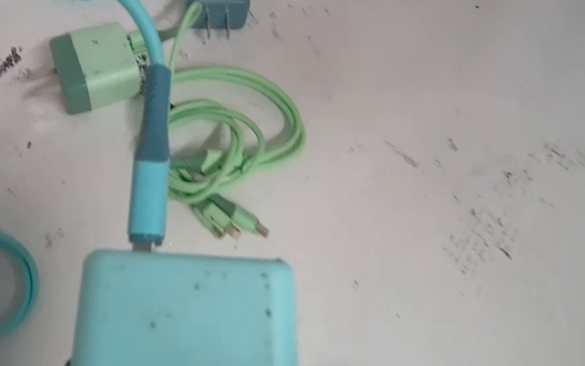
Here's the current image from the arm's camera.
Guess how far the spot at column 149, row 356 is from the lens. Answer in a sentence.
It's about 76 millimetres away.
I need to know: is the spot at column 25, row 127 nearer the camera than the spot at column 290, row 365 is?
no
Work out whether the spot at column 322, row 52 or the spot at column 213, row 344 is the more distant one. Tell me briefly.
Looks like the spot at column 322, row 52.
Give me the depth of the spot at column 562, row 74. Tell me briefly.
Depth: 356 millimetres.
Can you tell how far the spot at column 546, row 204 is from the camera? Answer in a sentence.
It's about 307 millimetres away.
